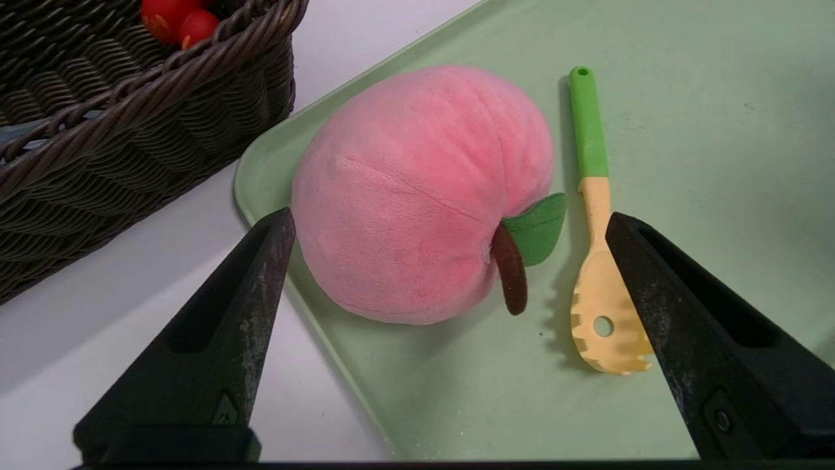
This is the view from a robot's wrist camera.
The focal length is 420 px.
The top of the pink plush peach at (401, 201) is 89 mm above the table.
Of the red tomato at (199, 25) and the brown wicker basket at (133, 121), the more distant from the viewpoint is the red tomato.
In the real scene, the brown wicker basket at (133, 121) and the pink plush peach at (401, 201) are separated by 104 mm, point to point.
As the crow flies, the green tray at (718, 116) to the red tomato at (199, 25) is 307 mm.
